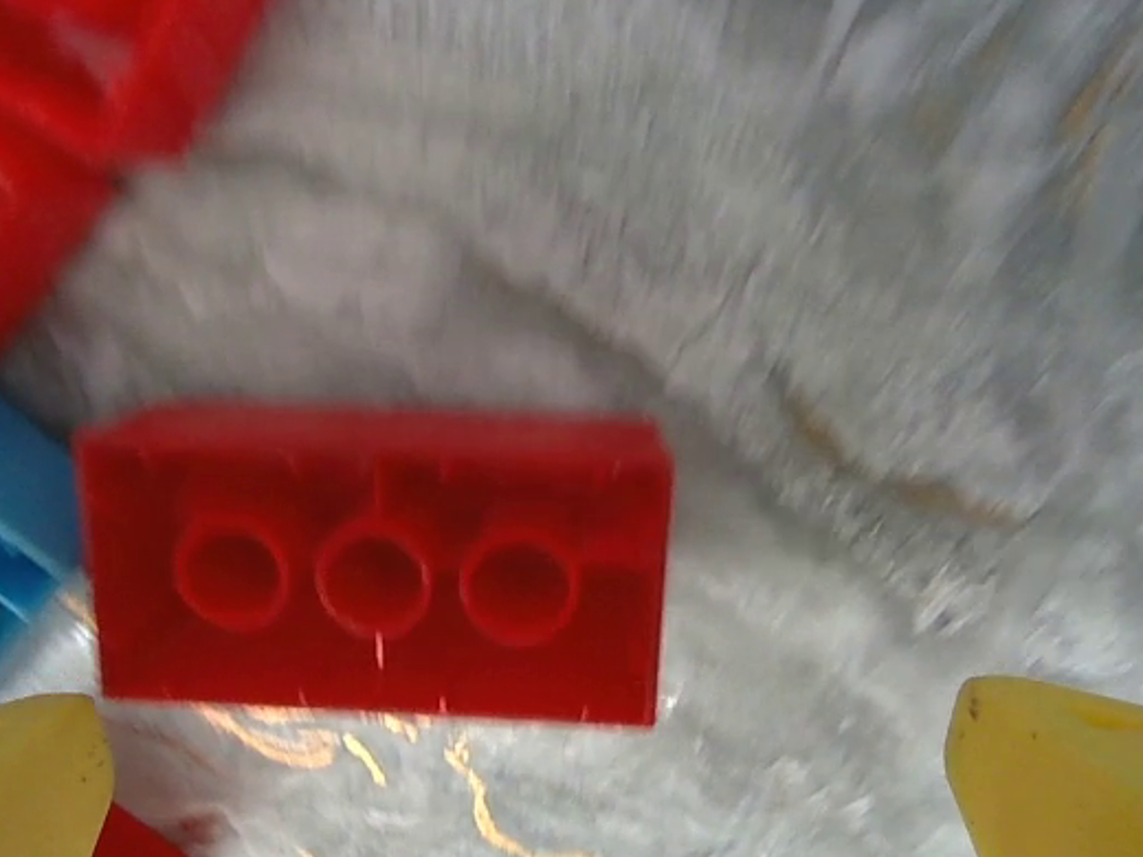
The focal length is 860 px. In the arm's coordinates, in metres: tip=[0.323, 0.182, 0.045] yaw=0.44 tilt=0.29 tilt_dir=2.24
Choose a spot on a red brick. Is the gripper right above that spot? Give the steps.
Red brick: at (374, 565)
Where the gripper would land: (532, 699)
Error right in the picture ≈ -0.018 m
Error up in the picture ≈ 0.015 m
Picture right, in the arm's axes = (cos(yaw), sin(yaw)) = (cos(0.44), sin(0.44)) = (0.905, 0.426)
Picture up, in the arm's axes = (-sin(yaw), cos(yaw)) = (-0.426, 0.905)
Move = error right · picture right + error up · picture up = -0.018 · (0.905, 0.426) + 0.015 · (-0.426, 0.905) = (-0.023, 0.006) m
Goal = tip + move = (0.323, 0.182) + (-0.023, 0.006) = (0.300, 0.188) m
Distance to move = √((-0.023)² + 0.006²) = 0.024 m
Lined up (within 0.02 m)? 0.024 ≥ 0.02, so no
